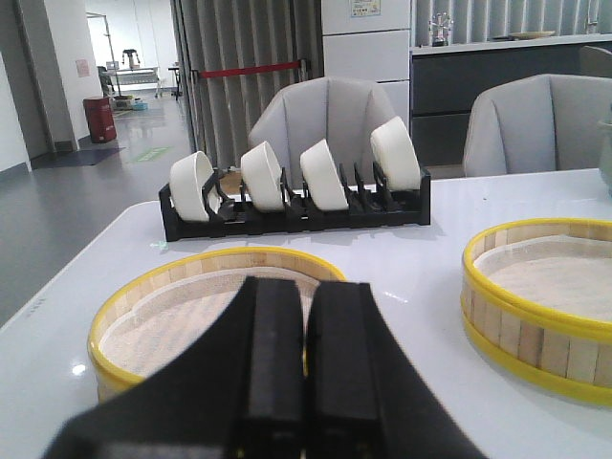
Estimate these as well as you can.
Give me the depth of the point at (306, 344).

104 millimeters

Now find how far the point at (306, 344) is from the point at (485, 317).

341 millimeters

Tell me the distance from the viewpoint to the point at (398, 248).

634 millimeters

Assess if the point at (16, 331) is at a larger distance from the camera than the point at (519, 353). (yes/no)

yes

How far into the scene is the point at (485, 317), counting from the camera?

402 millimeters

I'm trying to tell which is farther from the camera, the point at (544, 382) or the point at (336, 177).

the point at (336, 177)

